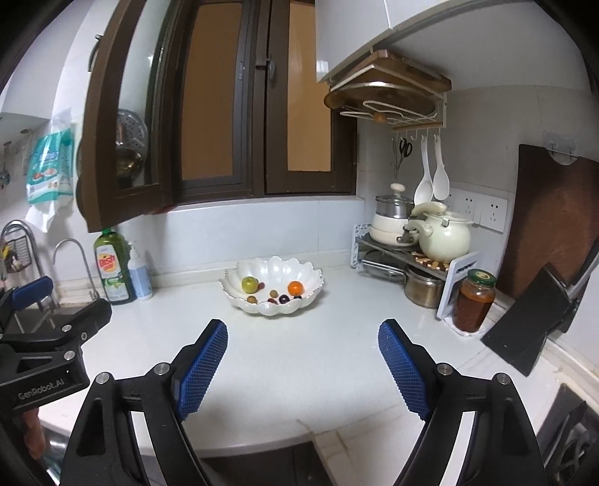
<question>Point (x=441, y=206) is how far from the camera? Answer in cm. Roughly is fine. Say it as you would aloud.</question>
<answer>fifty centimetres</answer>
<question>Who's closer to the camera, point (x=279, y=454) or point (x=436, y=291)?</question>
<answer>point (x=279, y=454)</answer>
<question>dist point (x=185, y=119) to point (x=436, y=291)? Answer in cm. Roughly is fine. Say it as you would aloud.</question>
<answer>one hundred one centimetres</answer>
<question>Point (x=185, y=119) is it farther from camera than point (x=149, y=200)? (Y/N)</question>
<answer>Y</answer>
<question>Is point (x=280, y=192) less than 38 centimetres out from the lens? (Y/N)</question>
<answer>N</answer>
<question>From this vantage point, how far off is point (x=352, y=165)? Answer in cm. Roughly is fine. Say it as you would aloud.</question>
<answer>eighty-four centimetres</answer>
